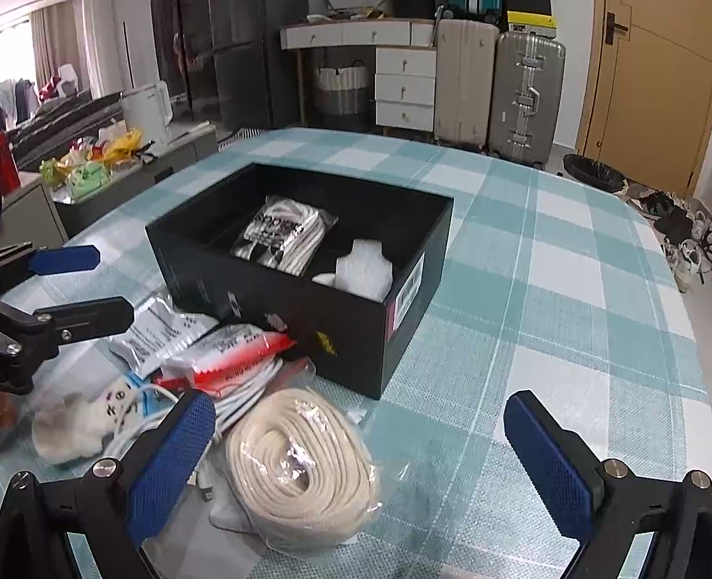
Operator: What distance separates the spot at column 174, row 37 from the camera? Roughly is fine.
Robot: Approximately 204 cm.
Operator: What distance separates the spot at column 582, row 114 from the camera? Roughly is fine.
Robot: Approximately 164 cm.
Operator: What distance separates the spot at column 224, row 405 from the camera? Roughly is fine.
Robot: Approximately 16 cm.
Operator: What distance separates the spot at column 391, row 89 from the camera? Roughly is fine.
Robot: Approximately 172 cm.
